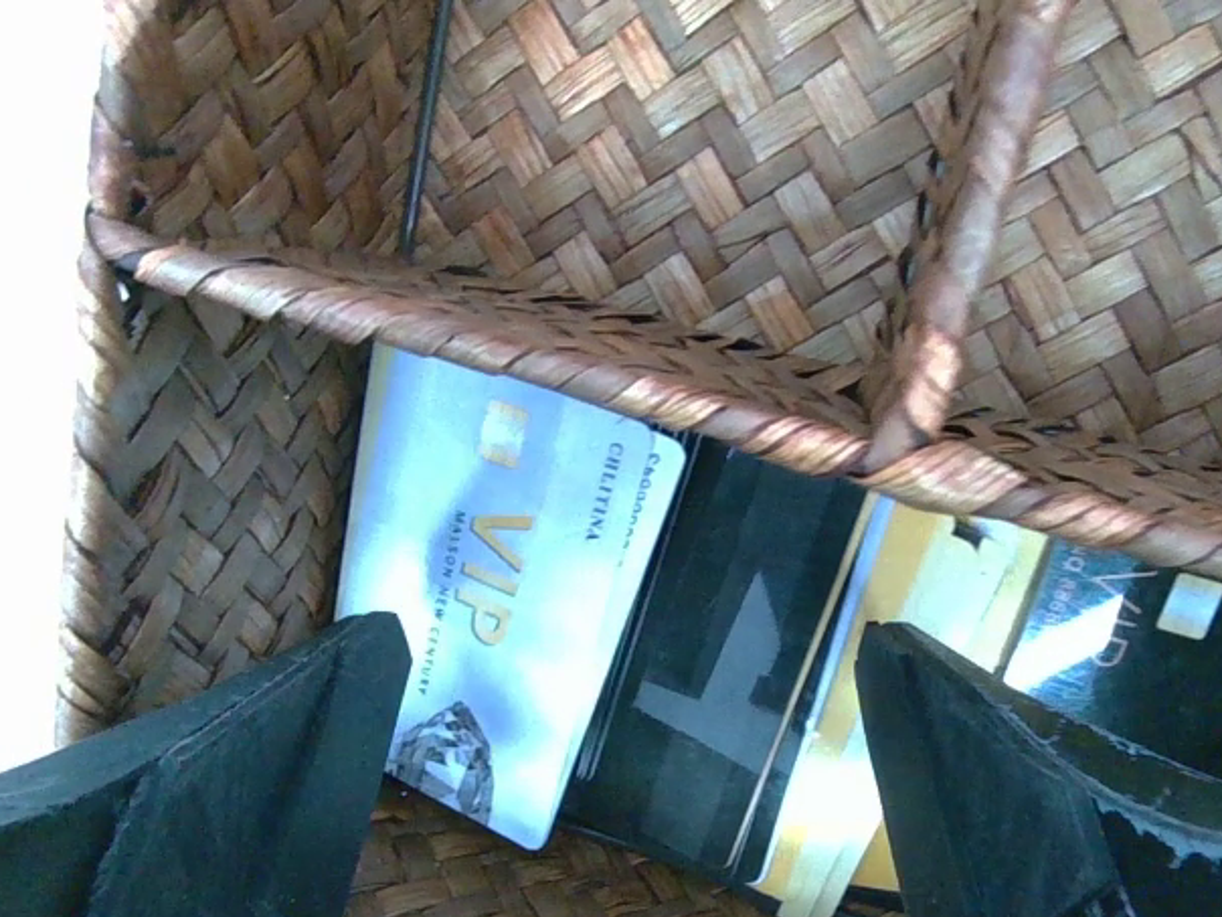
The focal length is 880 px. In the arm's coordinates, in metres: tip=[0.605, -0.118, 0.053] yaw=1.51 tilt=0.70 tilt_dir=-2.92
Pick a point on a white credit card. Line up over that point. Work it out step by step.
White credit card: at (498, 474)
Going straight down, the gripper lands at: (655, 602)
Gap right in the image: about -0.027 m
Gap up in the image: about 0.024 m
Image right, in the arm's axes = (cos(yaw), sin(yaw)) = (cos(1.51), sin(1.51)) = (0.061, 0.998)
Image up, in the arm's axes = (-sin(yaw), cos(yaw)) = (-0.998, 0.061)
Move = gap right * image right + gap up * image up = -0.027 * (0.061, 0.998) + 0.024 * (-0.998, 0.061) = (-0.026, -0.025) m
Goal = tip + move = (0.605, -0.118) + (-0.026, -0.025) = (0.579, -0.143) m
Length of the move = sqrt((-0.026)^2 + (-0.025)^2) = 0.036 m
Lined up before moving (within 0.02 m)? 0.036 >= 0.02, so no
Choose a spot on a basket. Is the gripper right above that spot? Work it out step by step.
Basket: at (1188, 264)
Going straight down, the gripper lands at: (655, 602)
Gap right in the image: about 0.089 m
Gap up in the image: about 0.063 m
Image right, in the arm's axes = (cos(yaw), sin(yaw)) = (cos(1.51), sin(1.51)) = (0.061, 0.998)
Image up, in the arm's axes = (-sin(yaw), cos(yaw)) = (-0.998, 0.061)
Move = gap right * image right + gap up * image up = 0.089 * (0.061, 0.998) + 0.063 * (-0.998, 0.061) = (-0.057, 0.093) m
Goal = tip + move = (0.605, -0.118) + (-0.057, 0.093) = (0.548, -0.025) m
Length of the move = sqrt((-0.057)^2 + 0.093^2) = 0.109 m
Lined up (within 0.02 m)? 0.109 >= 0.02, so no
